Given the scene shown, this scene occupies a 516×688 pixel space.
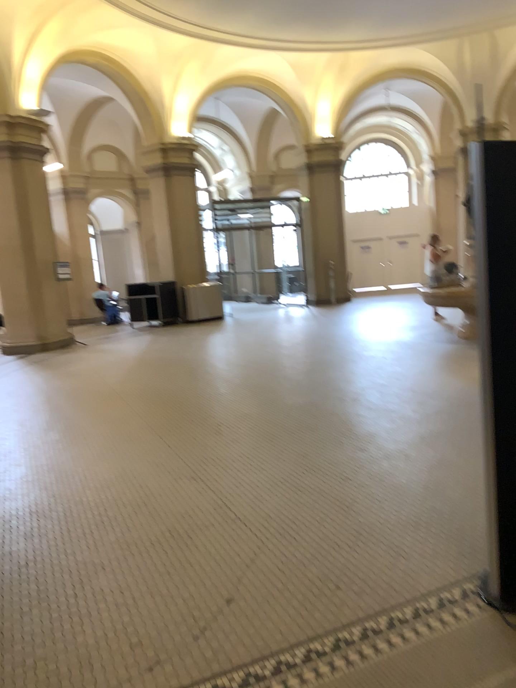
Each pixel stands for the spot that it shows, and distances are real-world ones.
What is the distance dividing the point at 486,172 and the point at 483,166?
2 cm

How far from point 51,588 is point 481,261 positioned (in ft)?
7.90

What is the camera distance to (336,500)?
3.46 m

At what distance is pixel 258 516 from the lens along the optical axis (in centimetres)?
332

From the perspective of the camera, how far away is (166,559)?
9.54 ft

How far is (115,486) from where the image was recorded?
13.0 ft

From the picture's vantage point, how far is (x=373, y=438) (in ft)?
14.8

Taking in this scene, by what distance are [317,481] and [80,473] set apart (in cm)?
178

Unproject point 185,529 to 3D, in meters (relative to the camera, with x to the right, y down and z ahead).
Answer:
(-0.41, 1.05, 3.22)

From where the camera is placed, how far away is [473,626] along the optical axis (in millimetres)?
2213

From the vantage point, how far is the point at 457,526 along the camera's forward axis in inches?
118

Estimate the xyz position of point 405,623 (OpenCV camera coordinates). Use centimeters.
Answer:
(58, 111, 226)

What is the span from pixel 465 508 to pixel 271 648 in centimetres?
153

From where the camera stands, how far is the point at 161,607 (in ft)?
8.20

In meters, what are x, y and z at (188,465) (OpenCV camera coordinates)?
(-0.53, 0.91, 4.26)

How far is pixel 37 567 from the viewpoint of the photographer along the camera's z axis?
2.94 m

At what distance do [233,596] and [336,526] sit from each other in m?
0.80
